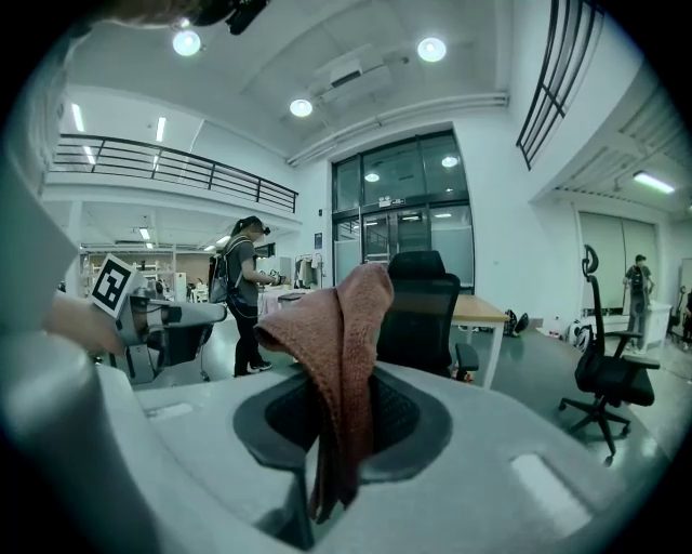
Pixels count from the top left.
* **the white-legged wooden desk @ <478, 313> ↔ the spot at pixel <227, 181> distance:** 477 cm
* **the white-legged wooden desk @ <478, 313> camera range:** 86 cm
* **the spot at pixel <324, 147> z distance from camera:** 387 cm
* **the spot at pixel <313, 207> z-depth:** 446 cm
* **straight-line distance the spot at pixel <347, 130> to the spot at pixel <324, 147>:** 86 cm
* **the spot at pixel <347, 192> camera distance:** 431 cm
